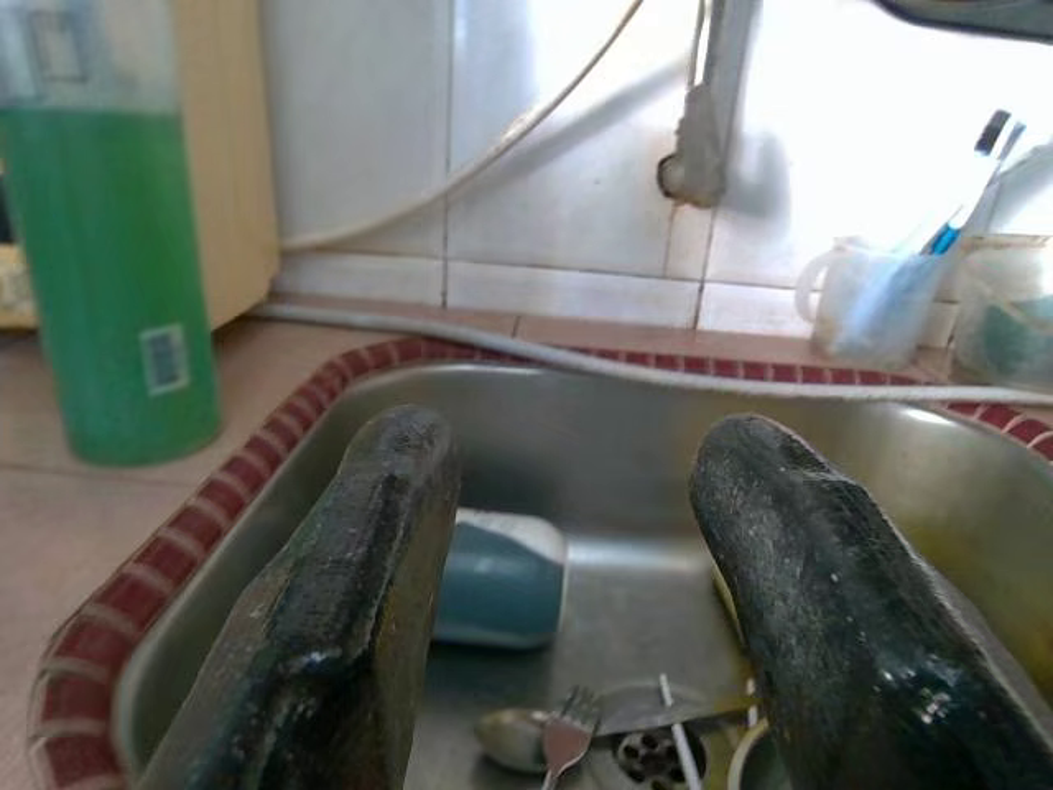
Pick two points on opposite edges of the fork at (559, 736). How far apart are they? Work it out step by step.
Actual span ≈ 2.4 cm
Endpoints: (543, 728), (586, 749)
Span in pixels = √((586 − 543)² + (749 − 728)²) = 48 px
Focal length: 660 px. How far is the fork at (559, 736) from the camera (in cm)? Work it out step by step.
Depth = focal length × actual span / span in pixels = 660 × 2.4 / 48 = 33.0 cm
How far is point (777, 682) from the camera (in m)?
0.075
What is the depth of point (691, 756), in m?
0.335
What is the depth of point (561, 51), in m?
0.432
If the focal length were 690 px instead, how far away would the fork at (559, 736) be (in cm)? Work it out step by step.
Depth = focal length × actual span / span in pixels = 690 × 2.4 / 48 = 34.5 cm
